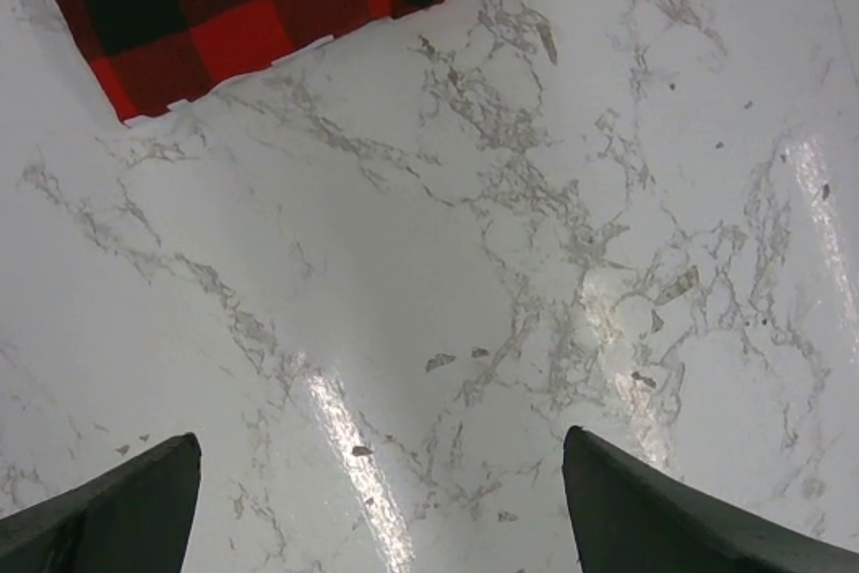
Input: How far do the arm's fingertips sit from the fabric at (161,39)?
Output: 22.8 cm.
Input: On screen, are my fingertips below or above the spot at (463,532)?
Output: Above.
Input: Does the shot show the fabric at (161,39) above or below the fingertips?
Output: Above.
